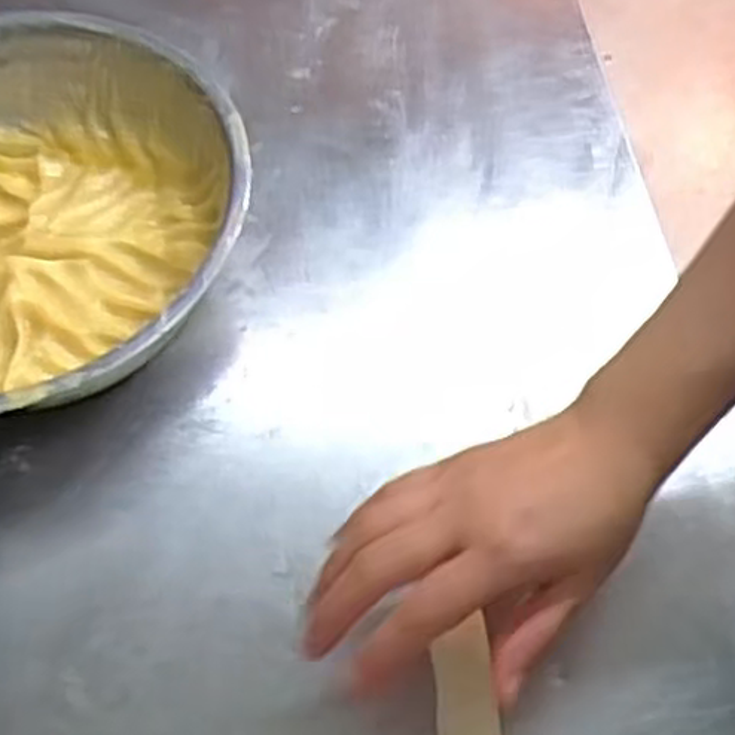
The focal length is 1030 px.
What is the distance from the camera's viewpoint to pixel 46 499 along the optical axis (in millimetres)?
541

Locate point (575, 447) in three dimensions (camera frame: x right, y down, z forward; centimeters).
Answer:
(8.7, 3.3, 42.4)

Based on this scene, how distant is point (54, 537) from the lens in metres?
0.529

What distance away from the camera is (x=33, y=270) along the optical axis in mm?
576

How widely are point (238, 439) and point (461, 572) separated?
7.66 inches

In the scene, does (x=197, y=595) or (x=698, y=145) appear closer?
(x=197, y=595)

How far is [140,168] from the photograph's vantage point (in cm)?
62.6

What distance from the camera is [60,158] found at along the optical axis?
2.115 ft

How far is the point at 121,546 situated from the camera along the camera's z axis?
526mm

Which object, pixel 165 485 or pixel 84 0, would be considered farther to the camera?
pixel 84 0

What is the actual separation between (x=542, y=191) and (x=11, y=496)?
13.55 inches

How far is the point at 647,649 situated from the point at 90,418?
1.014 feet

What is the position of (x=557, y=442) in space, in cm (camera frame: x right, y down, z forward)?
(8.0, 3.2, 43.0)

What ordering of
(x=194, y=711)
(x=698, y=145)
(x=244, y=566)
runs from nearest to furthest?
(x=194, y=711), (x=244, y=566), (x=698, y=145)

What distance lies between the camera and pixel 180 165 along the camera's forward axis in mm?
609

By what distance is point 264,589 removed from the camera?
50.3 cm

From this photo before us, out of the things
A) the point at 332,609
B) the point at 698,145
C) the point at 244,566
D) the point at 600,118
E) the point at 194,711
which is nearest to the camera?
the point at 332,609

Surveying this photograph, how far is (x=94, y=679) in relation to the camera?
0.483 metres

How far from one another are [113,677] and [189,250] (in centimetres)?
22.8

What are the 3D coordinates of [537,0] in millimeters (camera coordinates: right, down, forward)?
(119, -256, 708)

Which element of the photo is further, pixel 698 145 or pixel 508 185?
pixel 698 145

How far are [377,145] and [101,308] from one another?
0.197 meters

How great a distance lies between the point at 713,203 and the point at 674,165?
3.85 inches
